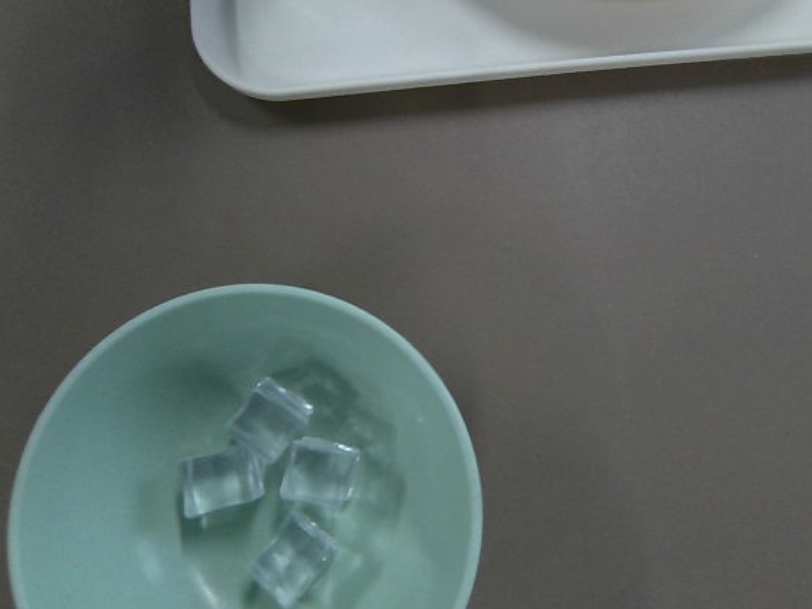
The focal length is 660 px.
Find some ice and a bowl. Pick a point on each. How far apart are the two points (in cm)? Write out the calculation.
Ice: pixel (298, 554), depth ~ 23.1 cm
Bowl: pixel (104, 551), depth ~ 21.2 cm
Offset across the image ~ 5.9 cm
Depth offset = 23.1 - 21.2 = 1.9 cm
Distance = sqrt(offset across the image**2 + depth offset**2) = sqrt(5.9**2 + 1.9**2) = 6.2 cm
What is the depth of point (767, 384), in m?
0.254
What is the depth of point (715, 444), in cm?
24.9
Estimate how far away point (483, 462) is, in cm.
24.6
